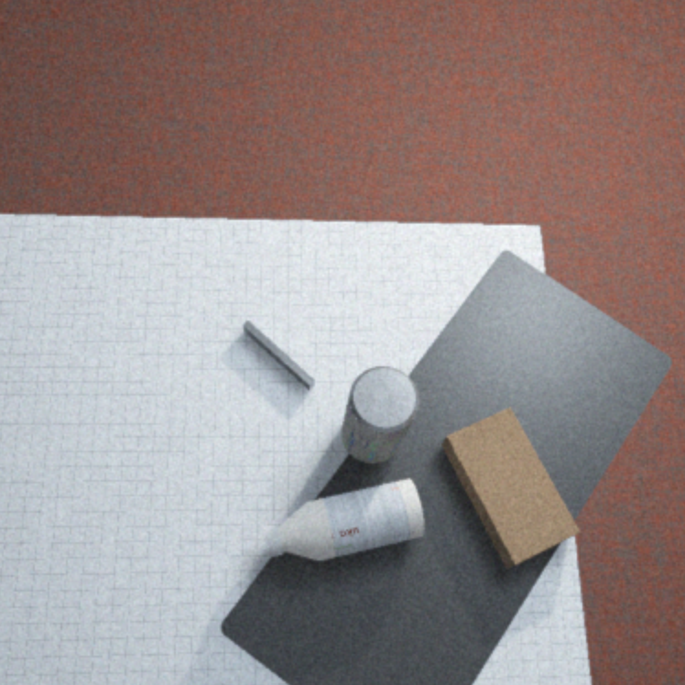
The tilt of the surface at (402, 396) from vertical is 90 deg.
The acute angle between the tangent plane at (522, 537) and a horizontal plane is 0 deg.
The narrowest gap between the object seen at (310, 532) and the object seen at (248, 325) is 12.6 centimeters.
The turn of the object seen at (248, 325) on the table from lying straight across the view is 43 deg.
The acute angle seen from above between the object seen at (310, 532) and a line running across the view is 14 deg.
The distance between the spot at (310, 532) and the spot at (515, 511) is 21.1 centimeters.
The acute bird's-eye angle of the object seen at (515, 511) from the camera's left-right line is 64 deg.
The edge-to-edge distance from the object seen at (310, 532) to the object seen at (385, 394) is 2.9 centimeters.
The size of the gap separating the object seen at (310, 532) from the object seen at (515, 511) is 5.7 centimeters.
